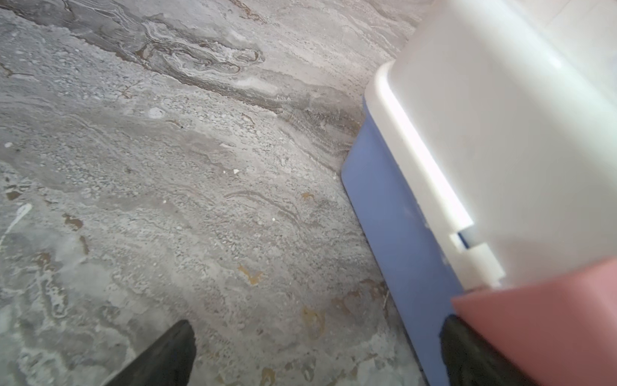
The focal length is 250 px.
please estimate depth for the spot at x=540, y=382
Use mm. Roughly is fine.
I'd say 62 millimeters.
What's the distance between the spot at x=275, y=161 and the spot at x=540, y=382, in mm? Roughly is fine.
Close to 164 millimeters.
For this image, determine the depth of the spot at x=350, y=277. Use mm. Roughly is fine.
161 millimeters or so.
